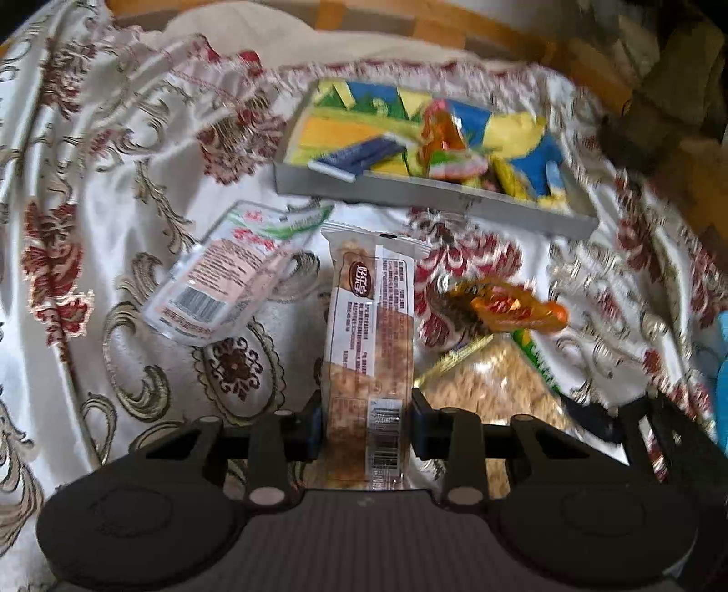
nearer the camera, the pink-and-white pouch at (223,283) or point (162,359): Point (162,359)
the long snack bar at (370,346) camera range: 140 millimeters
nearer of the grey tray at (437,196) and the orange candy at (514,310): The orange candy
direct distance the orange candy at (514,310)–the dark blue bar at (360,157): 195 millimeters
